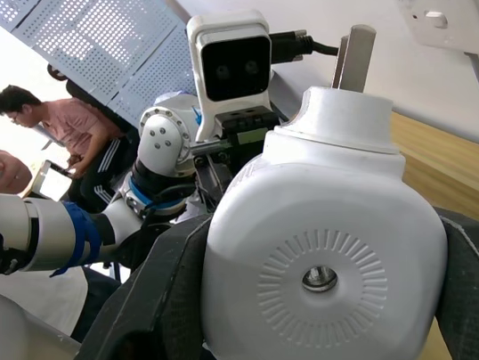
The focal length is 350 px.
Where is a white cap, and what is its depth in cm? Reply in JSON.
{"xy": [335, 116], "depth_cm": 8.1}
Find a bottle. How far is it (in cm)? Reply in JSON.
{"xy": [327, 251], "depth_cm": 7.9}
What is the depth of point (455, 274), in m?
0.079
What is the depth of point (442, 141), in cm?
48.1
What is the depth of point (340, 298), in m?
0.082
